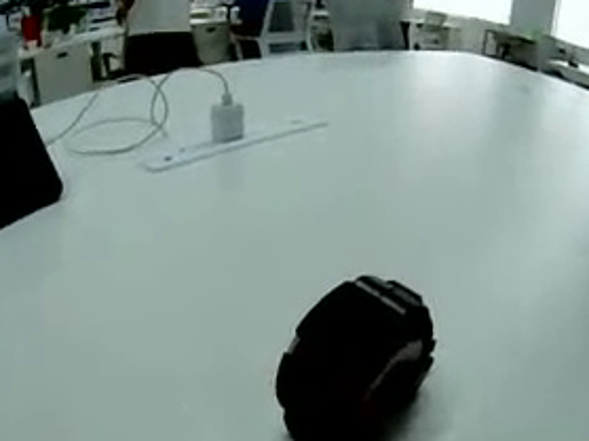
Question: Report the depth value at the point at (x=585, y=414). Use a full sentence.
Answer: The estimated depth of the point at (x=585, y=414) from the camera is 22.9 cm.

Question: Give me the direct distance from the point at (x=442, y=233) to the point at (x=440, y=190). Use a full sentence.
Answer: The direct distance between the point at (x=442, y=233) and the point at (x=440, y=190) works out to 10.0 cm.

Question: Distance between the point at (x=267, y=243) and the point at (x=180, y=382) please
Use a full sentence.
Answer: The 3D distance between the point at (x=267, y=243) and the point at (x=180, y=382) comes to 16.7 cm.

